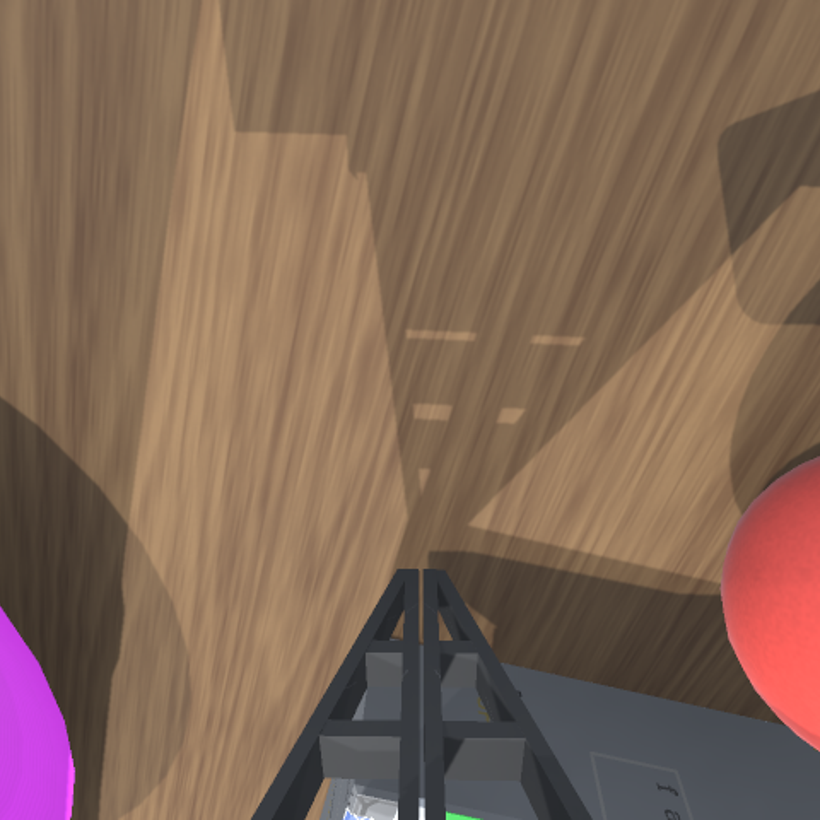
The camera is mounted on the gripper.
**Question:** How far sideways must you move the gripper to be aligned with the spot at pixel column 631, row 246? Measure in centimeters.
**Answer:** 2.7 cm right

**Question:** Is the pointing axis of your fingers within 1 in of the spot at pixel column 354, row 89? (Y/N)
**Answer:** N

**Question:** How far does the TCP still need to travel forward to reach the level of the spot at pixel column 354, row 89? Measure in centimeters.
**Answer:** ~0.9 cm

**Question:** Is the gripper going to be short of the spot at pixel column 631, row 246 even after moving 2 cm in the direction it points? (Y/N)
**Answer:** N

